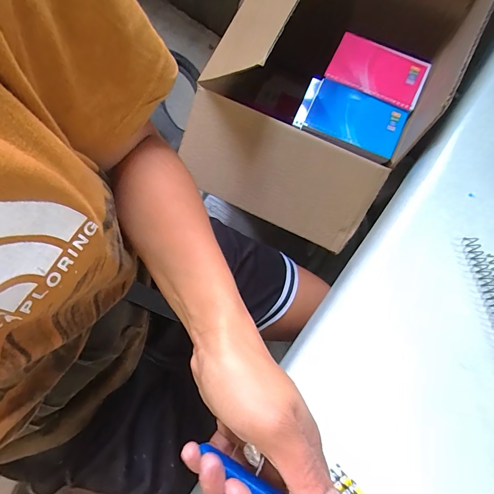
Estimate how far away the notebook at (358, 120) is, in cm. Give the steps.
Edge pixels: (303, 98), (399, 139)
Physical span ≈ 14.9 cm
Apparent span = sqrt((399 - 303)^2 + (139 - 98)^2) = 104 px
Focal length ≈ 320 px
Distance = focal length * physical span / apparent span = 320 * 14.9 / 104 = 45.8 cm
